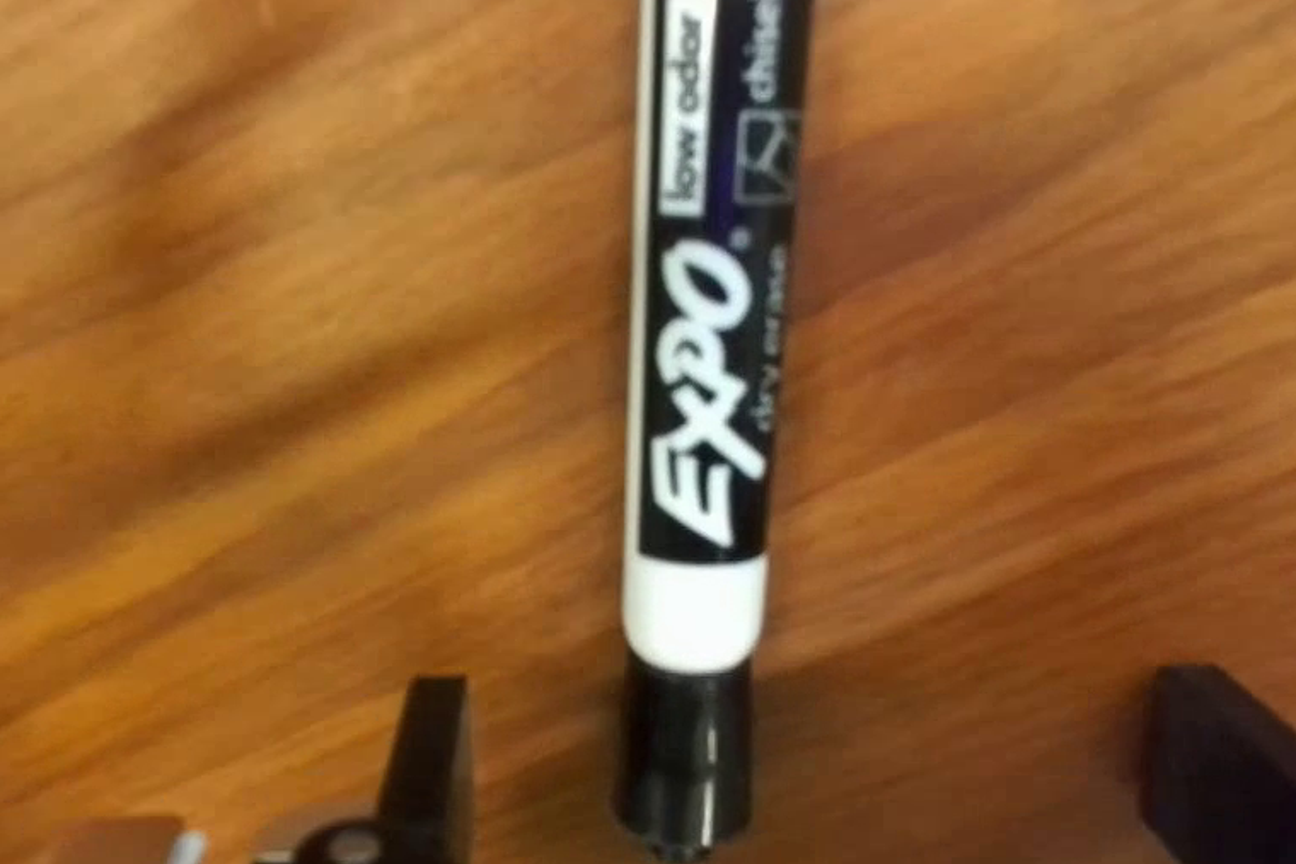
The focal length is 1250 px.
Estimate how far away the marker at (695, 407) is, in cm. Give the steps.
Physical span: about 1.7 cm
Edges: (629, 405), (776, 411)
Span in the image = sqrt((776 - 629)^2 + (411 - 405)^2) = 147 px
Distance from the camera = focal length * physical span / span in the image = 1250 * 1.7 / 147 = 14.5 cm
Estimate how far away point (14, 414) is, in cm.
17.1
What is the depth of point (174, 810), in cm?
19.0
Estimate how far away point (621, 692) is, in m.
0.17
